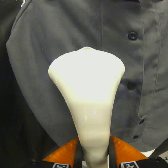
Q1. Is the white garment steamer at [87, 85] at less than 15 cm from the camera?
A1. yes

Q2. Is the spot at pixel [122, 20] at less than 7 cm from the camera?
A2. no

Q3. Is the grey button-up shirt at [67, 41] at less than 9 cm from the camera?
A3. no

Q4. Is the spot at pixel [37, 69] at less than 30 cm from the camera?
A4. yes

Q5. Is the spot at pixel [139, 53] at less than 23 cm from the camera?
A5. yes

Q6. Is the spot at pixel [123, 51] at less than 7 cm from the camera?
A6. no

